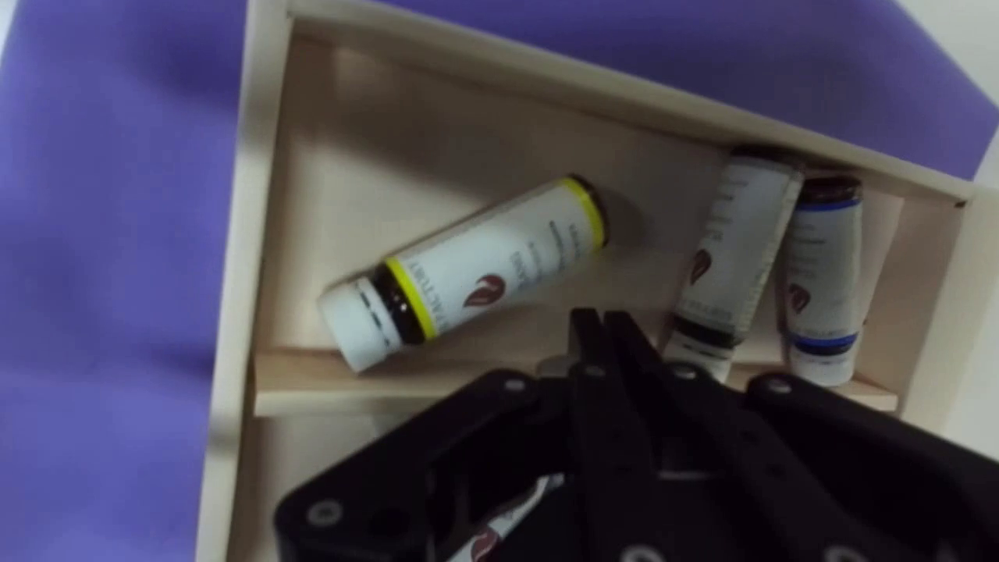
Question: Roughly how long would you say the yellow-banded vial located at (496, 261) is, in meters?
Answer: 0.082

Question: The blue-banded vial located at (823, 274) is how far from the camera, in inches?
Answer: 8.1

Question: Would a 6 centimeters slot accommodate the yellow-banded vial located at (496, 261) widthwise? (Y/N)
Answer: Y

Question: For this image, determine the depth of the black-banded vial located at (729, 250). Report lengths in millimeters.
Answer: 187

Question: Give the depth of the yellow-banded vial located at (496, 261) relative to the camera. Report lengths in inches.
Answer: 5.9

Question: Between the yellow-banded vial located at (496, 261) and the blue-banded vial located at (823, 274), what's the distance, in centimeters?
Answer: 13.0

